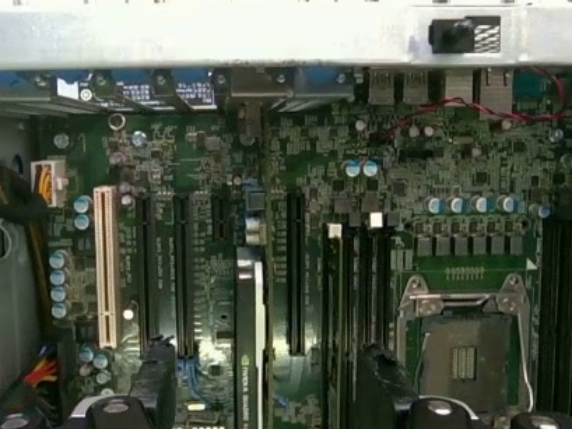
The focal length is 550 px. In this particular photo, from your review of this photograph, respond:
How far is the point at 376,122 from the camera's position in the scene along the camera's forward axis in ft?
0.991

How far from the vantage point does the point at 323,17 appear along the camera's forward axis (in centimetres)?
14.6

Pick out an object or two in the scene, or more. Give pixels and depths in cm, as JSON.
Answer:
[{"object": "bare CPU socket", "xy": [466, 357], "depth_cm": 32.4}, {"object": "gpu", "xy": [249, 357], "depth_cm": 23.8}]

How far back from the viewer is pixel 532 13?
15.2 centimetres

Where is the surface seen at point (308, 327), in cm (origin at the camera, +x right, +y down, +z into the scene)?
(1.2, 6.3, 31.2)

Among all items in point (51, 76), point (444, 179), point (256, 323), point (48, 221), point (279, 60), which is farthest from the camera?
point (444, 179)

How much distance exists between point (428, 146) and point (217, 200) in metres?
0.119

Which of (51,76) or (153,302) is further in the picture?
(153,302)

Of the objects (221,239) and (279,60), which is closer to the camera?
(279,60)

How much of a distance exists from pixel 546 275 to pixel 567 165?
63 mm

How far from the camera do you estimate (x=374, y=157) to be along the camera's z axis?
1.001 feet

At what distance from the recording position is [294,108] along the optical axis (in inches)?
9.95

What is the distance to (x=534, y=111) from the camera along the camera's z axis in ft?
1.023

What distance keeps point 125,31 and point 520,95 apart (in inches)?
9.40

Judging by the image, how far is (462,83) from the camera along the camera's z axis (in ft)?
0.908

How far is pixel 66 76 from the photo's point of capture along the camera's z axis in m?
0.171

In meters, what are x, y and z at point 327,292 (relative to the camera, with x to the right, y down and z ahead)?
(0.023, 0.043, 0.310)

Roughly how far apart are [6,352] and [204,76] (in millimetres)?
174
